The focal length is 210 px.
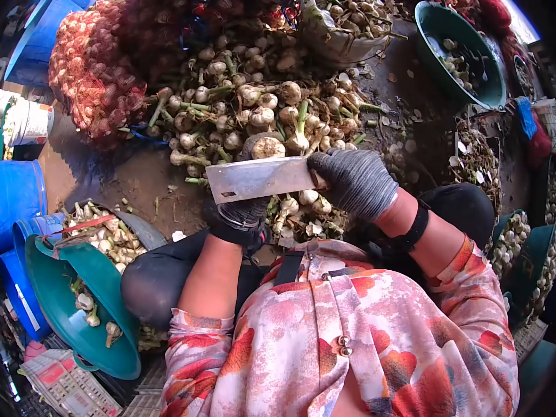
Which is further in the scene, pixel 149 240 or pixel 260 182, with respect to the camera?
pixel 149 240

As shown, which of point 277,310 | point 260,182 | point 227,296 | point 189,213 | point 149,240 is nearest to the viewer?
point 277,310

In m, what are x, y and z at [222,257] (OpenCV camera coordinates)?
(-0.078, 0.069, 0.288)

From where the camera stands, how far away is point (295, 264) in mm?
329

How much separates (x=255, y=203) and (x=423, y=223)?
23.5 cm

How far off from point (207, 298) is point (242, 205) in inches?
5.72

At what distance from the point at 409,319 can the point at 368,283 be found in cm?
7.1

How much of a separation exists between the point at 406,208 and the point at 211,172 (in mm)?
256

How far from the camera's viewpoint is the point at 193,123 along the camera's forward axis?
0.587 m

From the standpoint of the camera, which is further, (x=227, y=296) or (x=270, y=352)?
(x=227, y=296)

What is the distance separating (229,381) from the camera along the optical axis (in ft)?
0.497

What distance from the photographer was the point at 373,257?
35.8 cm

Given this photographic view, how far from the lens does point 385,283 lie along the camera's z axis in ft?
0.722

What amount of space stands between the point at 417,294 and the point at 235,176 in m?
0.267

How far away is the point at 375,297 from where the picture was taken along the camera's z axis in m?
0.205

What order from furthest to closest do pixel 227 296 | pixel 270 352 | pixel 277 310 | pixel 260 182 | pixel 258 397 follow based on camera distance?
pixel 227 296
pixel 260 182
pixel 277 310
pixel 270 352
pixel 258 397

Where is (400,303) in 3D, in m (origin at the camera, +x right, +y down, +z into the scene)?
(0.137, 0.102, 0.191)

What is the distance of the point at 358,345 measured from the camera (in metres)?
0.159

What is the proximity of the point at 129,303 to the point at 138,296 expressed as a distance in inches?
1.28

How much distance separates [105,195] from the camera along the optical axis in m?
0.709

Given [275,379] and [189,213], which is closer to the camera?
[275,379]

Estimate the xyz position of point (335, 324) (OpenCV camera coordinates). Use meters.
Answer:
(0.059, 0.116, 0.186)

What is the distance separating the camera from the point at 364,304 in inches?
7.88
